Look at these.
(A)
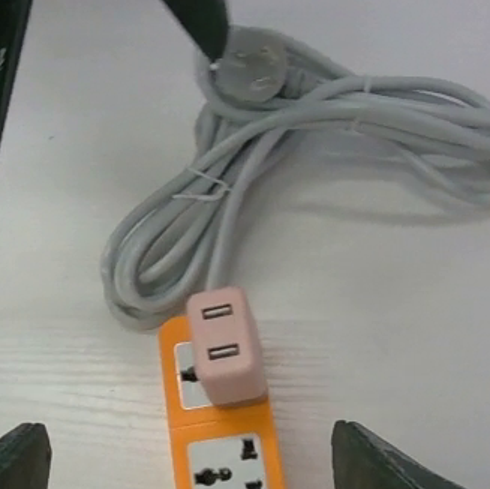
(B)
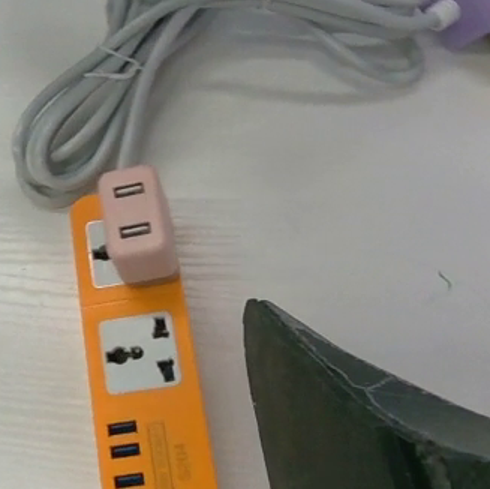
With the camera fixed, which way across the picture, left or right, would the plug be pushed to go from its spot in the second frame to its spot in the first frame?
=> right
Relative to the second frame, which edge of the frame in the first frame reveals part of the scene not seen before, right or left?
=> left
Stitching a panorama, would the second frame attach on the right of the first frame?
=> yes
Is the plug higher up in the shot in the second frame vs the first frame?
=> yes
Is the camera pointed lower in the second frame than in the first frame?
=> yes
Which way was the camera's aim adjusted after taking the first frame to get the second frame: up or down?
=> down
